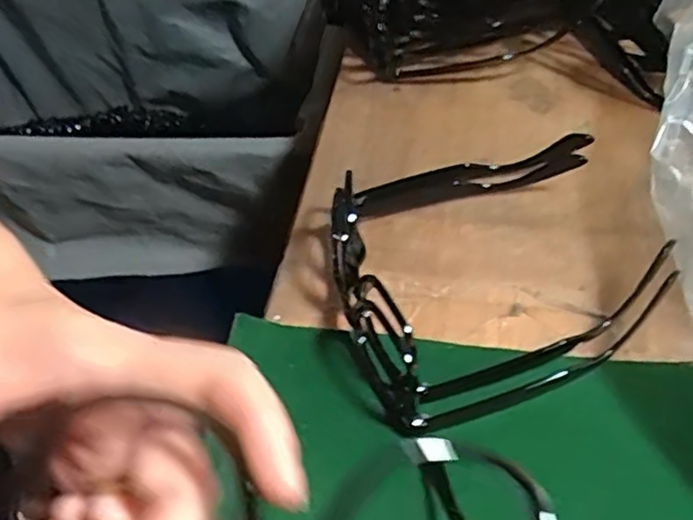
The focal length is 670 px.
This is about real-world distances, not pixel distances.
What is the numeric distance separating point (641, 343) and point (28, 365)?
0.283 metres

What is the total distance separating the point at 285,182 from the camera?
1.887 ft

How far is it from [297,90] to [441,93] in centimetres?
53.7

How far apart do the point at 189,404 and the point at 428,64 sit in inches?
15.22

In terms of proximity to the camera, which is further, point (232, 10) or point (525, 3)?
point (232, 10)

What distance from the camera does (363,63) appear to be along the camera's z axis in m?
0.506

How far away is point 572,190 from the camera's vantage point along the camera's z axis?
1.324 feet

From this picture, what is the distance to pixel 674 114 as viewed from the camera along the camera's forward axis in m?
0.360

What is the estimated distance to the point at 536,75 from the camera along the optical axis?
1.572 feet

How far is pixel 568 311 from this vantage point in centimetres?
35.7

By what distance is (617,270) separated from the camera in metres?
0.367

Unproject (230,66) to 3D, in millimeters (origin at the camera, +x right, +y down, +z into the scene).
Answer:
(-168, -282, 992)

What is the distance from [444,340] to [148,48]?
783 mm

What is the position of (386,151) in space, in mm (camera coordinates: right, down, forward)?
(26, -71, 438)

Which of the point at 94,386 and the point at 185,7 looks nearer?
the point at 94,386

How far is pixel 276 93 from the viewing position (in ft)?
3.277

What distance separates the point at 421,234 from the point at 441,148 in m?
0.070

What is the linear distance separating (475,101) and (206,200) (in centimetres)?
27.1

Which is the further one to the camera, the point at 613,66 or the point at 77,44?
the point at 77,44

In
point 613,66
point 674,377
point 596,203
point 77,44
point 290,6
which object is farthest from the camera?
point 77,44

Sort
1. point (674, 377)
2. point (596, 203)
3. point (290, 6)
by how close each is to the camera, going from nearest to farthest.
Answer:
1. point (674, 377)
2. point (596, 203)
3. point (290, 6)

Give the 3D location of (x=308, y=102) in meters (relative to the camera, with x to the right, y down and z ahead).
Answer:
(-0.032, -0.133, 0.572)

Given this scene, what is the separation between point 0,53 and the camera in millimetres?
1056
